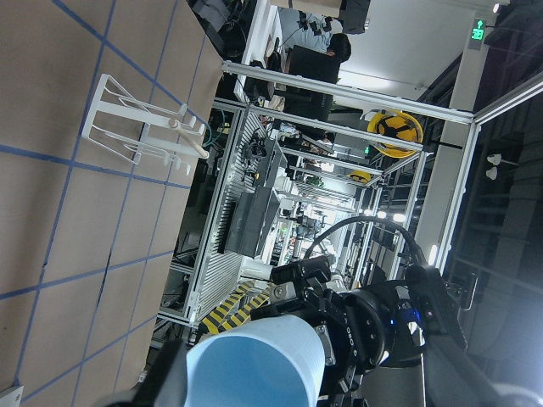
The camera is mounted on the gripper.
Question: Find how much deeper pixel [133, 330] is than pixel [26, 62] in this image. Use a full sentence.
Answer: Compared with pixel [26, 62], pixel [133, 330] is farther from the lens by 0.679 meters.

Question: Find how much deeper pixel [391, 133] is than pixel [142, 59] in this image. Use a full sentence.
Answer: Compared with pixel [142, 59], pixel [391, 133] is farther from the lens by 1.171 meters.

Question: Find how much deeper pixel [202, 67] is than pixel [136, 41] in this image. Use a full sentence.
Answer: Compared with pixel [136, 41], pixel [202, 67] is farther from the lens by 0.410 meters.

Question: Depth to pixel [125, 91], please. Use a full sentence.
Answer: The photo places pixel [125, 91] at a depth of 0.841 meters.

